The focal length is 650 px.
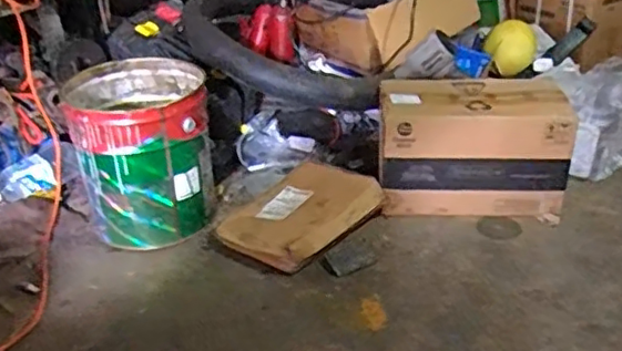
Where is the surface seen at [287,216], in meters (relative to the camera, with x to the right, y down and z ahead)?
(-0.049, 0.087, 1.386)

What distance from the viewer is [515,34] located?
1797 millimetres

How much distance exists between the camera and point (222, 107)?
1.676 m

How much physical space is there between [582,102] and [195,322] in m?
0.977

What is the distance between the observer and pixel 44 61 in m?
1.763

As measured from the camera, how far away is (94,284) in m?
1.363

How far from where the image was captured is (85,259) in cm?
143.1

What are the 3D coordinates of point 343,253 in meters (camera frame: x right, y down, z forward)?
(0.067, 0.161, 1.358)

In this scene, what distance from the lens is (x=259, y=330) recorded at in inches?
46.60

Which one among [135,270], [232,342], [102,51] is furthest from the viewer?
[102,51]

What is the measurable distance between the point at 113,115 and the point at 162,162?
13.7cm

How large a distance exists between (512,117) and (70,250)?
3.287 ft

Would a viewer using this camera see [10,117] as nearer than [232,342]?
No

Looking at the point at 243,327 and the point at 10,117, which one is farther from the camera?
the point at 10,117

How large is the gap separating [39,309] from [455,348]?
788 millimetres

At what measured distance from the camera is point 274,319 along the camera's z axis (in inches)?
47.57

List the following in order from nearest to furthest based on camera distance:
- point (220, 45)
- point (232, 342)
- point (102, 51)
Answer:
point (232, 342) → point (220, 45) → point (102, 51)

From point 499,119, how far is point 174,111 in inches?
26.26

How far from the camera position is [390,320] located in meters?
1.177

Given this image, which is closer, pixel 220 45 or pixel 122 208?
pixel 122 208

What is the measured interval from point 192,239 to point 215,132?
39.2 cm

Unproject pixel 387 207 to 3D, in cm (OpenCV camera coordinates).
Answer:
(16.8, 7.1, 143.1)

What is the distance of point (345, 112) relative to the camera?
5.468 ft
